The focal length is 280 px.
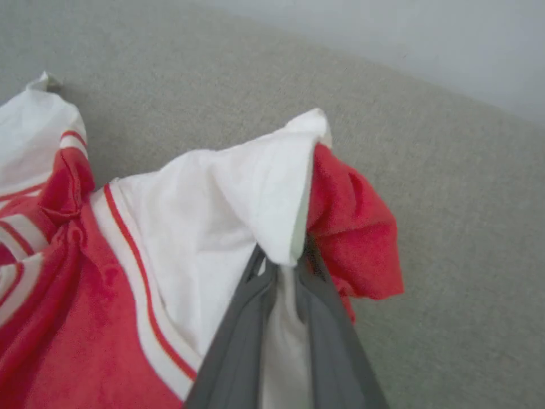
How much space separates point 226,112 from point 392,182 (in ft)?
0.434

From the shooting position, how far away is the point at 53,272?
6.13 inches

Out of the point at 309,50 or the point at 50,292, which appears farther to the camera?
the point at 309,50

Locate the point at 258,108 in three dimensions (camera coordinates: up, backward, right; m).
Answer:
(0.075, -0.220, -0.012)

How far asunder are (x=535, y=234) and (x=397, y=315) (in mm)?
115

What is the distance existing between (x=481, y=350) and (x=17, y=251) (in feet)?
0.830

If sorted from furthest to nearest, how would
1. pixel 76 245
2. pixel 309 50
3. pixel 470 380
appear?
pixel 309 50
pixel 76 245
pixel 470 380

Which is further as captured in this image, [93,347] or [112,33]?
[112,33]

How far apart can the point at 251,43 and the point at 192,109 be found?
0.104m

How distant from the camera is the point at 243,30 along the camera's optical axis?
0.919 ft

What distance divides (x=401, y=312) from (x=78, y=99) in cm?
27.4

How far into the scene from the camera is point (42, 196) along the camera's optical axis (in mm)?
165

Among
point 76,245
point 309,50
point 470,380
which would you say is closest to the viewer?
point 470,380

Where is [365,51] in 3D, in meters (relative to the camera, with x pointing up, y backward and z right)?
(0.192, -0.344, 0.117)

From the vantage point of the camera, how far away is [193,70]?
243 mm

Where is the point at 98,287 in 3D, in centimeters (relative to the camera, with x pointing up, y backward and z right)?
(-4.6, -15.8, -9.6)

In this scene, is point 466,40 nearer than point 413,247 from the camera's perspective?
No

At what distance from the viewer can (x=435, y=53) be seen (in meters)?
0.304

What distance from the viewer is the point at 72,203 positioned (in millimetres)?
170

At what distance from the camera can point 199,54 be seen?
0.838 ft

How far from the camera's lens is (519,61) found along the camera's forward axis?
26.5 cm

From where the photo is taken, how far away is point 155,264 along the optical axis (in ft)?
0.460

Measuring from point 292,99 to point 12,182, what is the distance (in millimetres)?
199
